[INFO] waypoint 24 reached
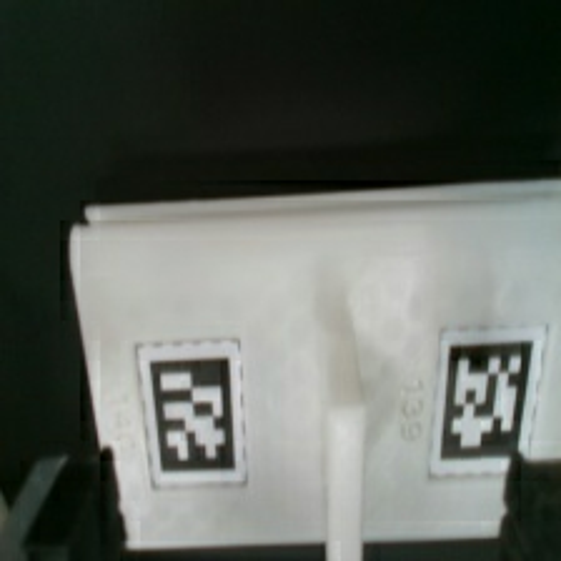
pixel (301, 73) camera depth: 3.7 in
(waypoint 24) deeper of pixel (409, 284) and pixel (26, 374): pixel (26, 374)
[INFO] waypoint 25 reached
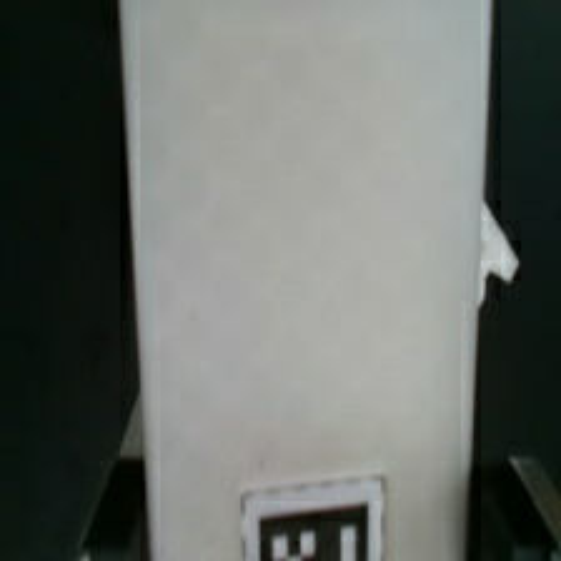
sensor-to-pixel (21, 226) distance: 8.3 in
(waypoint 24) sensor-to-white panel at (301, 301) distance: 3.7 in
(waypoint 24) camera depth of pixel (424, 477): 4.1 in
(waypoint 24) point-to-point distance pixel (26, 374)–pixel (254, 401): 2.7 in
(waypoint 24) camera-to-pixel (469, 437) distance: 4.0 in
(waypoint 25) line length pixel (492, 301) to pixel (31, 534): 11.6 in
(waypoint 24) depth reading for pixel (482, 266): 3.6 in
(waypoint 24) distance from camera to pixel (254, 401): 4.0 in
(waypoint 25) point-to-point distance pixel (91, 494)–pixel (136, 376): 1.9 in
